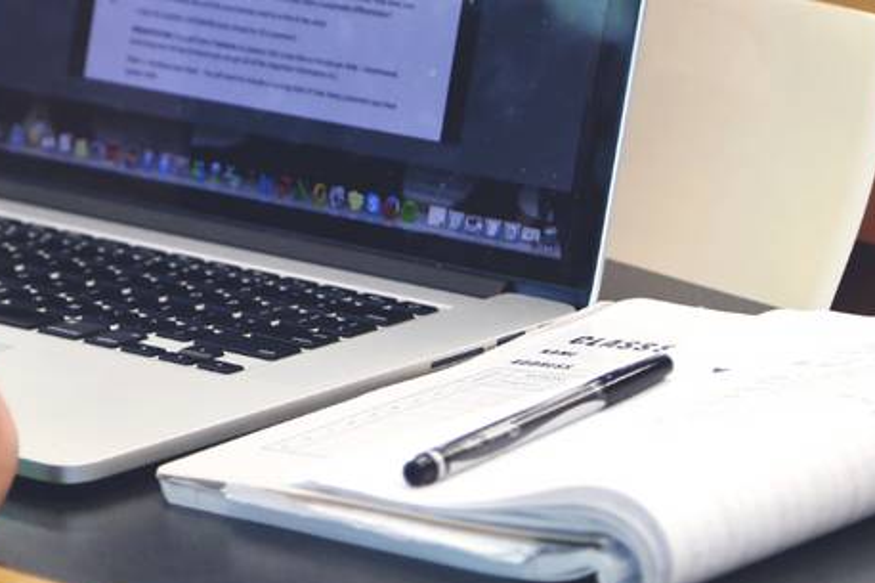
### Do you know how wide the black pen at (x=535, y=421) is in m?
around 0.01 m

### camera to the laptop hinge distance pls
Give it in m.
around 1.44 m

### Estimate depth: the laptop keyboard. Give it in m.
around 1.31 m

